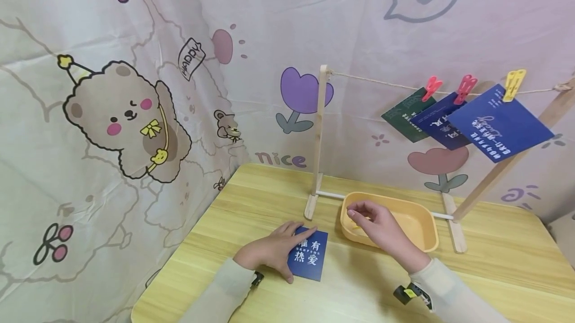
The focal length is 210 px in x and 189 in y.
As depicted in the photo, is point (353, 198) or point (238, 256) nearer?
point (238, 256)

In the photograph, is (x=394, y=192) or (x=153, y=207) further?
(x=394, y=192)

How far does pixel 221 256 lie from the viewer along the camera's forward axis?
562 millimetres

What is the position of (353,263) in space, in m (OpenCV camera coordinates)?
(0.159, 0.298, 0.544)

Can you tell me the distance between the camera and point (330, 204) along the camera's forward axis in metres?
0.690

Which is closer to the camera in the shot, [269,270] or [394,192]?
[269,270]

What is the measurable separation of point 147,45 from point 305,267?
0.661 m

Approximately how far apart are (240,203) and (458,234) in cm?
66.0

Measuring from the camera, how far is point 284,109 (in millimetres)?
614

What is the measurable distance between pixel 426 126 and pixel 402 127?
47 millimetres

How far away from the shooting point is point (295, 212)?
66.4 cm

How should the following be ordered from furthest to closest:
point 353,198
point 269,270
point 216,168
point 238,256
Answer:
point 216,168, point 353,198, point 269,270, point 238,256

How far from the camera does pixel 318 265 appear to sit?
0.539 meters

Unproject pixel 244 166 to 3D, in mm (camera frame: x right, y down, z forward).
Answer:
(-197, 27, 842)

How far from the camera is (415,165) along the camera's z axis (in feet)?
2.085

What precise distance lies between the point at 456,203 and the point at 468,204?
12.3cm

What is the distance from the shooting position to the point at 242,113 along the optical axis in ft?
2.146

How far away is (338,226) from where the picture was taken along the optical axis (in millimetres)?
627

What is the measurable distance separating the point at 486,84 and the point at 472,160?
26.0 centimetres

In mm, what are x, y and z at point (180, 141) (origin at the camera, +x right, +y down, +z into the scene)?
(-292, -55, 539)

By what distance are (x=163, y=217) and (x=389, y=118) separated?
1.954ft

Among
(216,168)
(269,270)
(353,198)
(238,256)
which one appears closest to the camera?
(238,256)

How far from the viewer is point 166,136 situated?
0.483 metres
